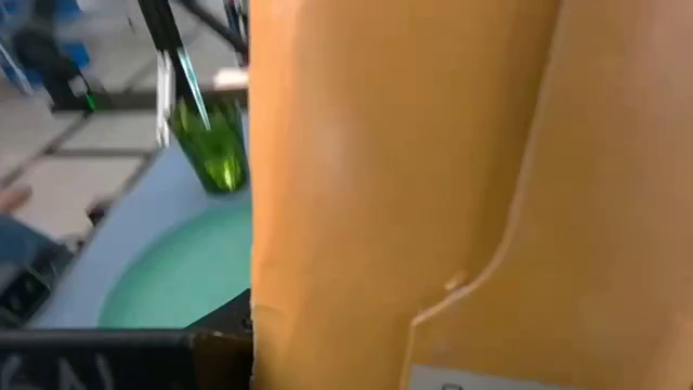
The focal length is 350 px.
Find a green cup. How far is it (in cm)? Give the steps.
Position in the image: (210, 145)
Edge pixels: (183, 149), (242, 142)
Span in the image = sqrt((242 - 183)^2 + (149 - 142)^2) = 59 px
Physical span ≈ 6.8 cm
Depth = focal length * physical span / span in the image = 350 * 6.8 / 59 = 40.3 cm
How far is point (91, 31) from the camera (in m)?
3.55
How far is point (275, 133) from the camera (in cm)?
6.0
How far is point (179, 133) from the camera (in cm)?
39.6
